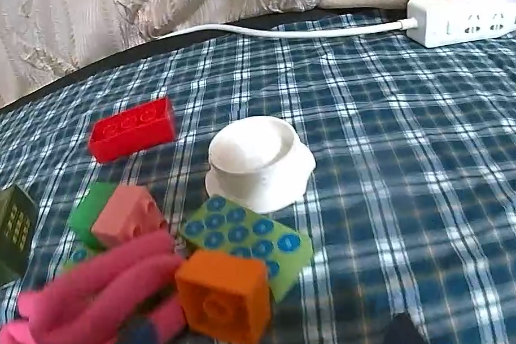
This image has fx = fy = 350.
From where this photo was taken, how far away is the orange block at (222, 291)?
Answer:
12.4 centimetres
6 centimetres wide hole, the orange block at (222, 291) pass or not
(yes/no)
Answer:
Yes
